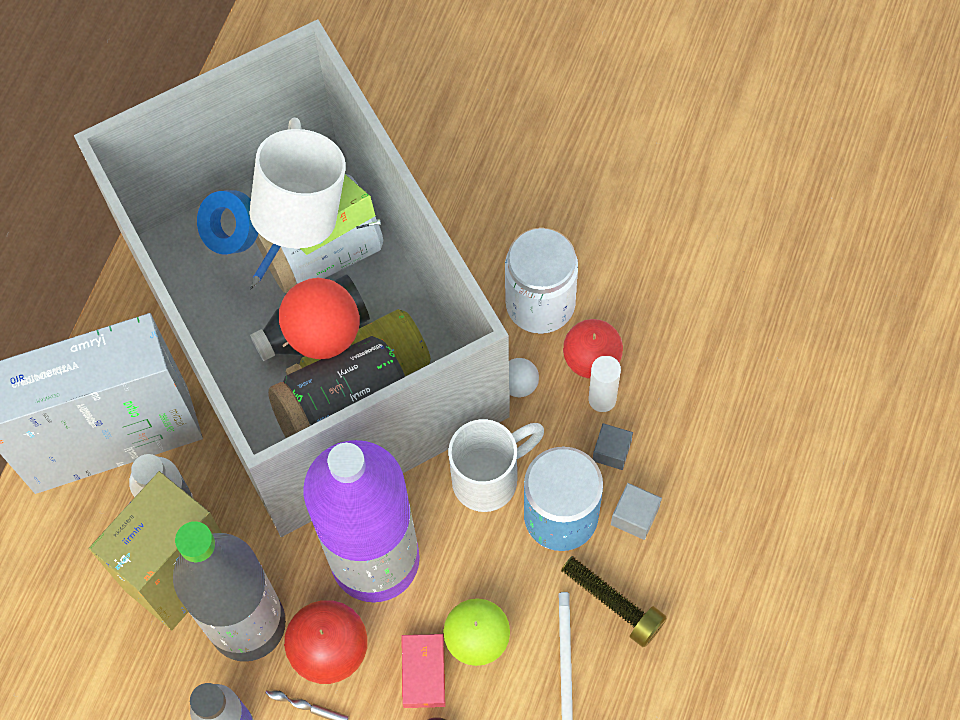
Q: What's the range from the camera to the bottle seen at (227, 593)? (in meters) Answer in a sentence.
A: That's 1.51 m.
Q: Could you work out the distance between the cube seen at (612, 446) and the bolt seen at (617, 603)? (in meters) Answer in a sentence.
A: My estimate is 0.16 m.
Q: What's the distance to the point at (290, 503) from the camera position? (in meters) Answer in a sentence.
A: I'd say 1.67 m.
